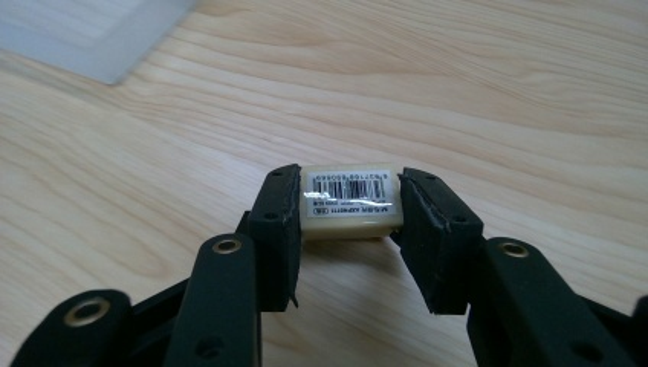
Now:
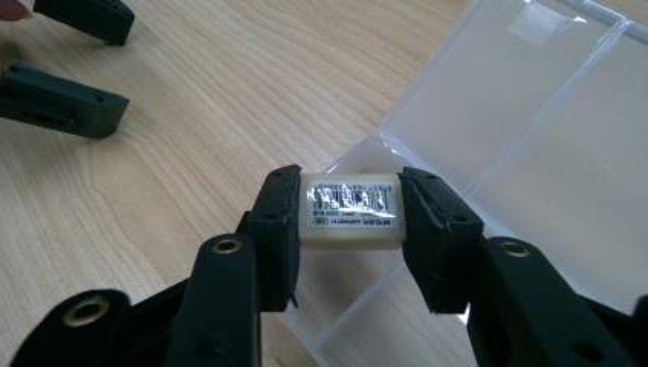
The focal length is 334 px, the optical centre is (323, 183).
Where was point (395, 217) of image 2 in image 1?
moved
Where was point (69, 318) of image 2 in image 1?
on the gripper
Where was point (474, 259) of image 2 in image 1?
on the gripper
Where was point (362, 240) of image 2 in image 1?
moved
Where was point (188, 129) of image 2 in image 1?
out of view
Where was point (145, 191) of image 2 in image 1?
out of view
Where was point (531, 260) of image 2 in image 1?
on the gripper
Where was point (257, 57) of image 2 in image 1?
out of view
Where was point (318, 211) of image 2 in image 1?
moved
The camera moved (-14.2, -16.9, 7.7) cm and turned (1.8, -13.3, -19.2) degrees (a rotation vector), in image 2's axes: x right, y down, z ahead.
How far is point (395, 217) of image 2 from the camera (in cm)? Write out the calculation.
Match in image 1: it moved, so can't triangulate
Depth ≈ 9.5 cm
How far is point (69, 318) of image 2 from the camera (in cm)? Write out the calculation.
Match in image 1: it moves with the camera, so can't triangulate
Depth ≈ 5.4 cm
